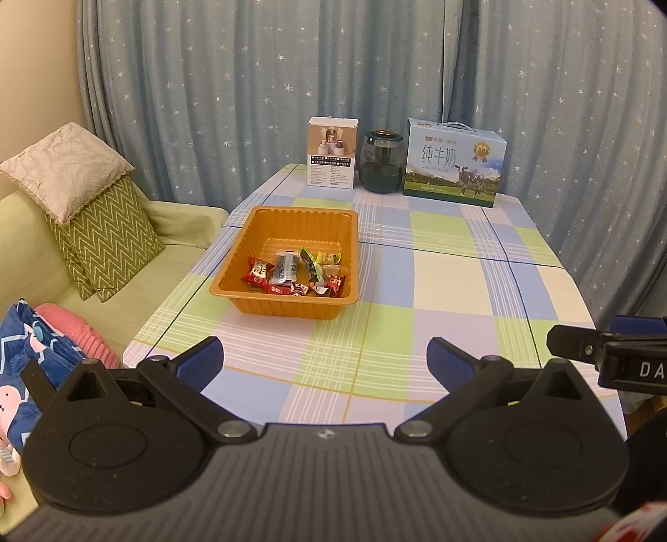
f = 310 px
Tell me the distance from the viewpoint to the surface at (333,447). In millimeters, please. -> 55 millimeters.
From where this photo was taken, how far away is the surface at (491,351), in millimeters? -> 413 millimeters.
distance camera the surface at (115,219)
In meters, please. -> 0.954 meters.
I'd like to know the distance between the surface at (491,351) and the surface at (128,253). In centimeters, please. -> 116.8 centimeters.
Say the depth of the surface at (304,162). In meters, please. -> 1.068 meters.
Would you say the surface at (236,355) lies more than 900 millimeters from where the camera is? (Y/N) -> N.
